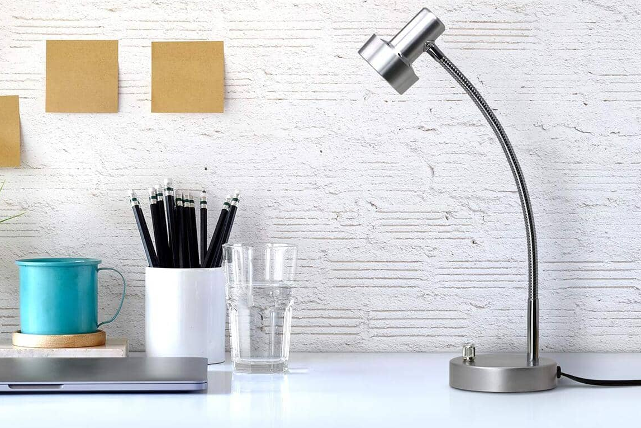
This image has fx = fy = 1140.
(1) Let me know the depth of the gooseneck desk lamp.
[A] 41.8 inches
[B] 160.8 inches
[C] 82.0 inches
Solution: [A]
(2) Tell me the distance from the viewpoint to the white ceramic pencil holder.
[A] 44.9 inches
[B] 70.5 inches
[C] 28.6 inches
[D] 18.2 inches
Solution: [A]
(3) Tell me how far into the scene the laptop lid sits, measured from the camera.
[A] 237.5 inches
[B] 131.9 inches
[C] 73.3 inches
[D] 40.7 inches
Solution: [D]
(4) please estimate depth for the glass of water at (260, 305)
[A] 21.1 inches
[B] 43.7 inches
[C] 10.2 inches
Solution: [B]
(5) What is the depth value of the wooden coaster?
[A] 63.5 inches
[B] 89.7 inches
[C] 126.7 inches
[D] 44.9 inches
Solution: [D]
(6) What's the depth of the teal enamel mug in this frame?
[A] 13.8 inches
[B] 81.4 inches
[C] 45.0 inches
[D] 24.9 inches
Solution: [C]
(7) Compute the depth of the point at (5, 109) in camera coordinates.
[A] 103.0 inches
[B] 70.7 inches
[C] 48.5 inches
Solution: [C]
